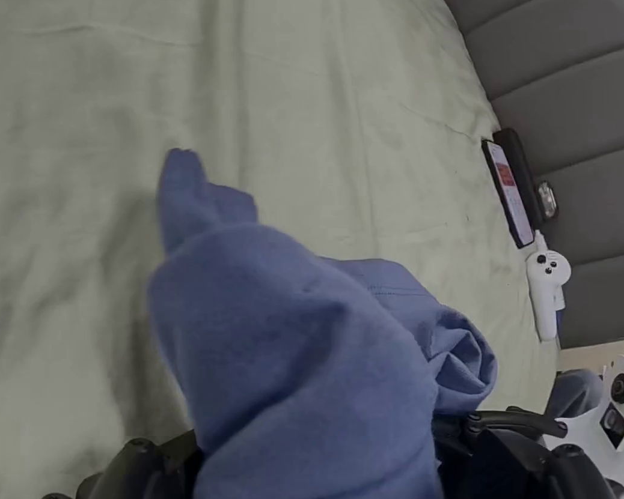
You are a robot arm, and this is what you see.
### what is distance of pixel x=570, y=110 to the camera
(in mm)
around 425 mm

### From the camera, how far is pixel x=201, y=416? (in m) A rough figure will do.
around 0.08 m

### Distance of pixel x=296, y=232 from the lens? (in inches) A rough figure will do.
around 6 in

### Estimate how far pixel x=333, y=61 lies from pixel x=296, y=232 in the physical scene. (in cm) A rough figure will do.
around 14 cm

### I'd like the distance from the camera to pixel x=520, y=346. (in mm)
around 319 mm

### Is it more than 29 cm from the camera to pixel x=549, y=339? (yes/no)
yes

